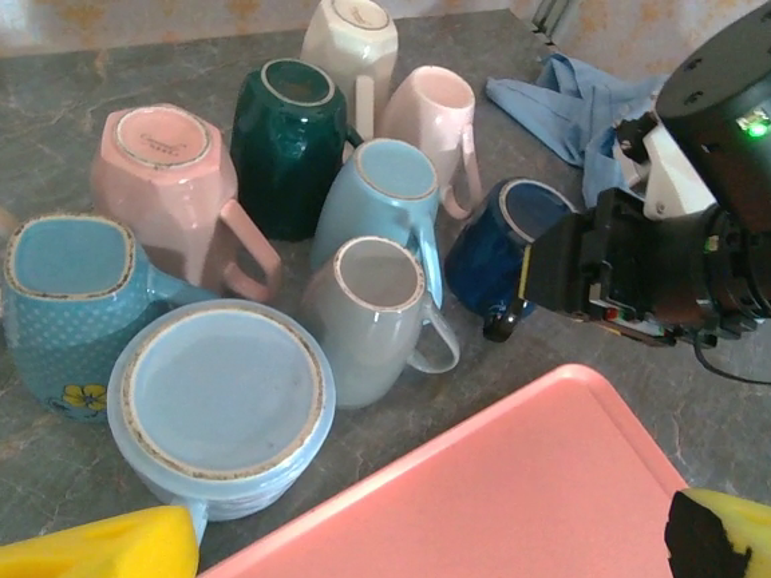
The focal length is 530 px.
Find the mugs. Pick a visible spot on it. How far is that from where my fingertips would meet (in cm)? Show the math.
Where the fingertips would meet: pixel (428, 517), depth ≈ 9.4 cm
Mugs: pixel (375, 315), depth ≈ 27.7 cm
Ahead = object depth − fingertip depth = 27.7 − 9.4 = 18.3 cm
Right of the fingertips ≈ -2.5 cm
Down from the fingertips ≈ -3.9 cm
Straight-line distance = √(ahead² + right² + down²) = √(18.3² + (-2.5)² + (-3.9)²) = 18.9 cm
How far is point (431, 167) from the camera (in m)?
0.351
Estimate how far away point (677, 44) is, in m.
0.694
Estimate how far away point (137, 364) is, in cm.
23.8
